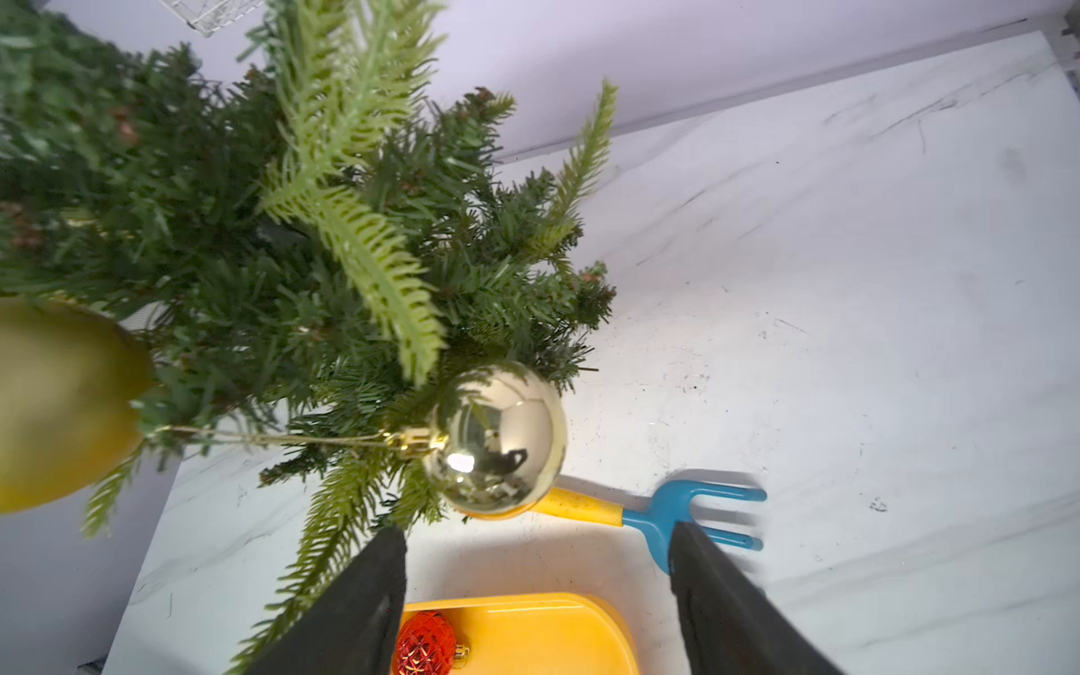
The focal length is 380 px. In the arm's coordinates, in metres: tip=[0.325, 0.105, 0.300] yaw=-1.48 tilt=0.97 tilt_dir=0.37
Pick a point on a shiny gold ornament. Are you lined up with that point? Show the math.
Shiny gold ornament: pixel (493, 460)
Where the gripper would land if lowered vertically: (654, 534)
Gap right in the picture ≈ -0.028 m
Gap up in the picture ≈ 0.025 m
Picture right, in the arm's axes = (cos(yaw), sin(yaw)) = (cos(-1.48), sin(-1.48)) = (0.091, -0.996)
Picture up, in the arm's axes = (-sin(yaw), cos(yaw)) = (0.996, 0.091)
Move = gap right × picture right + gap up × picture up = -0.028 × (0.091, -0.996) + 0.025 × (0.996, 0.091) = (0.022, 0.030) m
Target = tip + move = (0.325, 0.105) + (0.022, 0.030) = (0.347, 0.135) m
Distance to move = √(0.022² + 0.030²) = 0.037 m
Lined up (within 0.02 m)? 0.037 ≥ 0.02, so no
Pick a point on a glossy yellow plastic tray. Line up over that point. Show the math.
Glossy yellow plastic tray: pixel (549, 634)
Where the gripper would land if lowered vertically: (654, 534)
Gap right in the picture ≈ -0.103 m
Gap up in the picture ≈ -0.075 m
Picture right, in the arm's axes = (cos(yaw), sin(yaw)) = (cos(-1.48), sin(-1.48)) = (0.091, -0.996)
Picture up, in the arm's axes = (-sin(yaw), cos(yaw)) = (0.996, 0.091)
Move = gap right × picture right + gap up × picture up = -0.103 × (0.091, -0.996) + (-0.075) × (0.996, 0.091) = (-0.084, 0.096) m
Target = tip + move = (0.325, 0.105) + (-0.084, 0.096) = (0.241, 0.201) m
Distance to move = √((-0.084)² + 0.096²) = 0.128 m
Lined up before the move (within 0.02 m)? 0.128 ≥ 0.02, so no
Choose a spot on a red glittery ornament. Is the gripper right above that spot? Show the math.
Red glittery ornament: pixel (425, 648)
Where the gripper would land if lowered vertically: (654, 534)
Gap right in the picture ≈ -0.214 m
Gap up in the picture ≈ -0.088 m
Picture right, in the arm's axes = (cos(yaw), sin(yaw)) = (cos(-1.48), sin(-1.48)) = (0.091, -0.996)
Picture up, in the arm's axes = (-sin(yaw), cos(yaw)) = (0.996, 0.091)
Move = gap right × picture right + gap up × picture up = -0.214 × (0.091, -0.996) + (-0.088) × (0.996, 0.091) = (-0.107, 0.205) m
Target = tip + move = (0.325, 0.105) + (-0.107, 0.205) = (0.218, 0.310) m
Distance to move = √((-0.107)² + 0.205²) = 0.231 m
Lined up (within 0.02 m)? 0.231 ≥ 0.02, so no
